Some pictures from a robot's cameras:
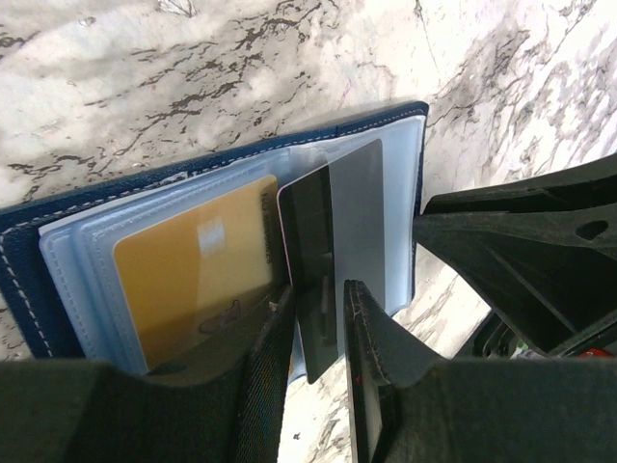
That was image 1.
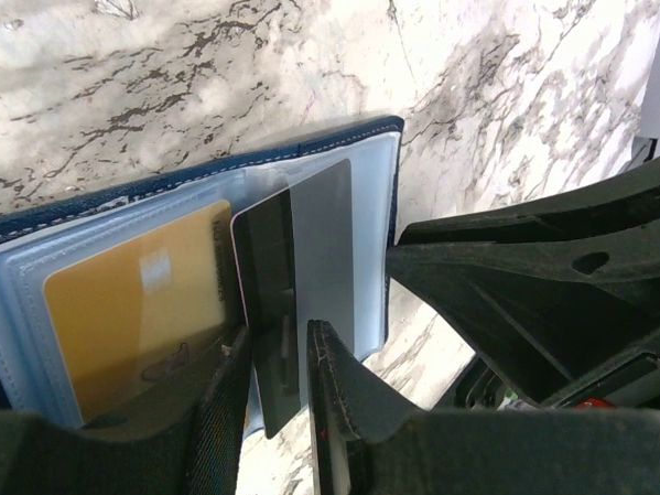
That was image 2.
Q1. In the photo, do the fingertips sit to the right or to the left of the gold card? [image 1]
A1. right

